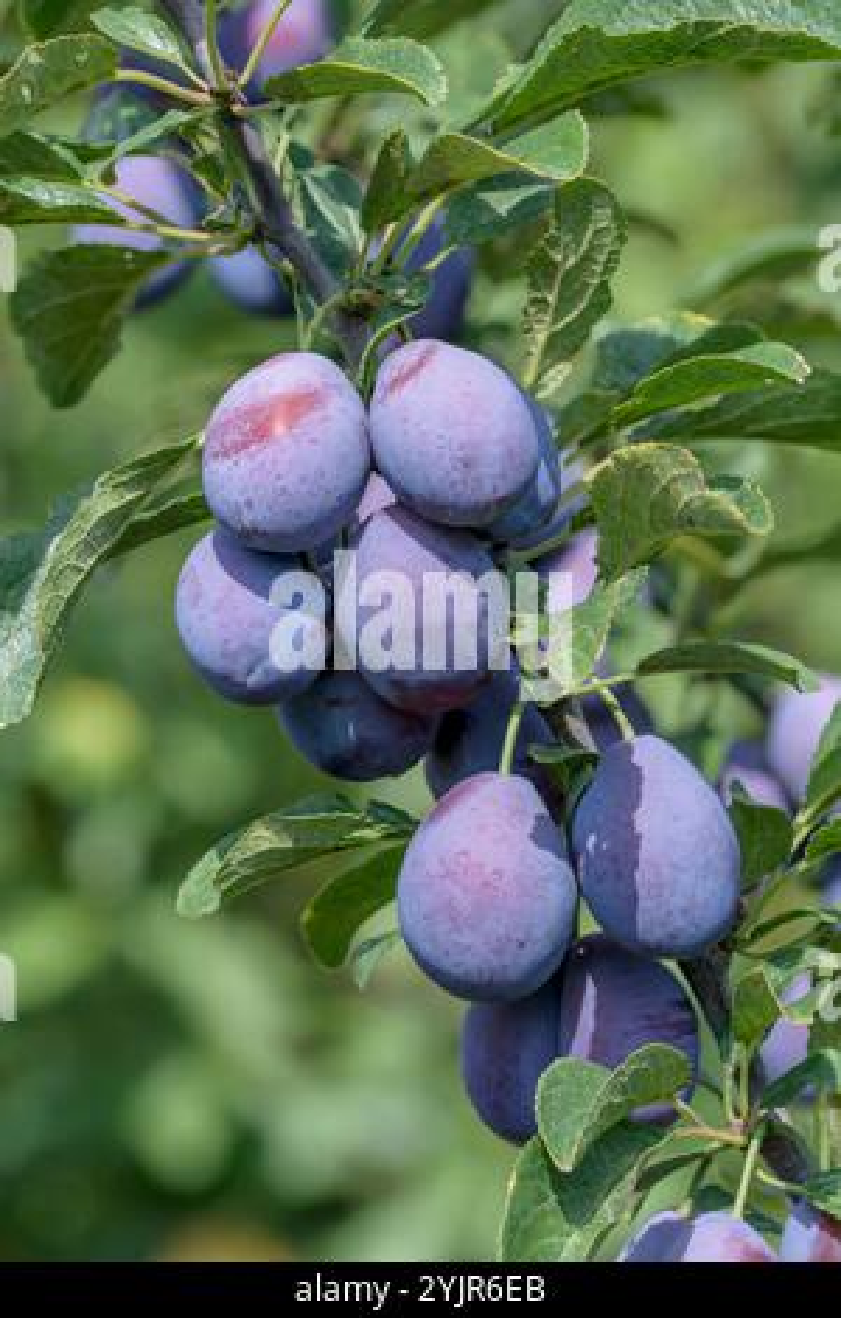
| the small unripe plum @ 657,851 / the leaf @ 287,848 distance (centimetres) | 7.8 |
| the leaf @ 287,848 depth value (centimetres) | 75.5 |
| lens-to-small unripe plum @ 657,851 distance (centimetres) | 73.2 |
